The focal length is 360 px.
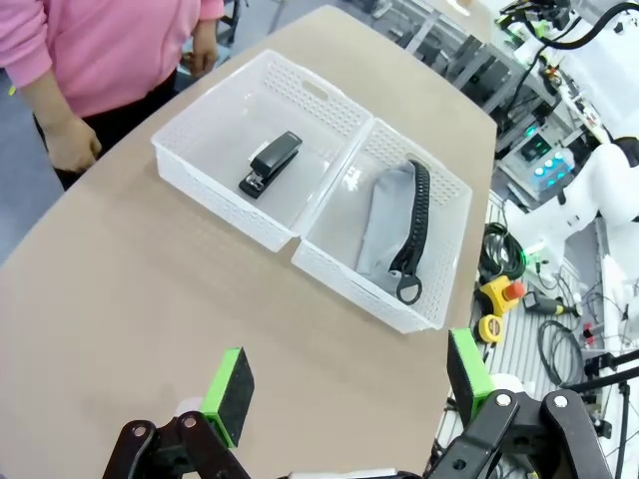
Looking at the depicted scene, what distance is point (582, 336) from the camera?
88.9 centimetres

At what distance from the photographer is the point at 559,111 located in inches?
81.06

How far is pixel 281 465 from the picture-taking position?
35.5 centimetres

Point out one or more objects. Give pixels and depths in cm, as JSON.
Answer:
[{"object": "table", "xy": [150, 269], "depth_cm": 39.6}, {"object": "stapler", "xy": [275, 165], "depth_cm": 48.2}]

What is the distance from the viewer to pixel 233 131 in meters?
0.53

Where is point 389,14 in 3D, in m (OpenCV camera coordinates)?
(0.734, -2.433, 3.235)

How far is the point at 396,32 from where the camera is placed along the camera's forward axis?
302.1cm

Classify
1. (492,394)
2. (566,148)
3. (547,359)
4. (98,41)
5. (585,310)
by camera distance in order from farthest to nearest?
(566,148)
(585,310)
(547,359)
(98,41)
(492,394)

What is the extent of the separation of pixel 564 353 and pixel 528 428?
3.326ft

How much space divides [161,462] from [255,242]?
15.24 inches

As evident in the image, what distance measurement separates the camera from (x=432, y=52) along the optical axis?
2.21 m

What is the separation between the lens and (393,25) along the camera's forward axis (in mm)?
3110

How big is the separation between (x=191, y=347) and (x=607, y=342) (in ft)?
3.92

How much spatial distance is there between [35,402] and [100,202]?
0.849 ft

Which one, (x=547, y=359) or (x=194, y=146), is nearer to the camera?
(x=194, y=146)

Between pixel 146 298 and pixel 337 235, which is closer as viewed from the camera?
pixel 146 298

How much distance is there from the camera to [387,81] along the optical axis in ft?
2.57

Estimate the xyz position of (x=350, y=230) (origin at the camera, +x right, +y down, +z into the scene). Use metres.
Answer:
(0.046, -0.022, 0.538)
